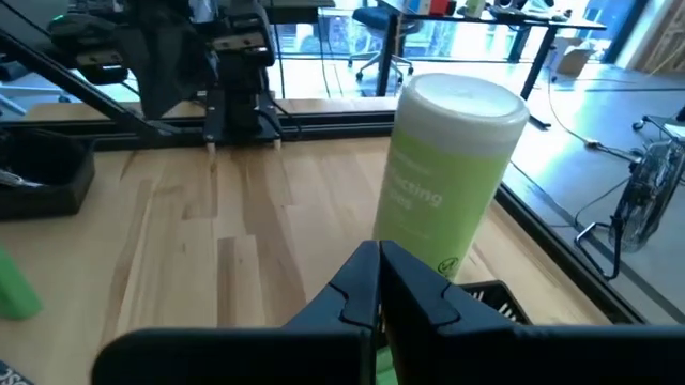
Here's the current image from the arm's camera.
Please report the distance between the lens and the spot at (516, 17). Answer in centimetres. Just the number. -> 229.9
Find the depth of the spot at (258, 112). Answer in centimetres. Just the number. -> 57.9
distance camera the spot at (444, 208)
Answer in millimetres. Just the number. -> 294
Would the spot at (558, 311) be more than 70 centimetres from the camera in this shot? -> no
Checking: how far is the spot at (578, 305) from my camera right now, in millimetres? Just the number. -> 391
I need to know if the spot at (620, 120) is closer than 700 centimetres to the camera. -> yes
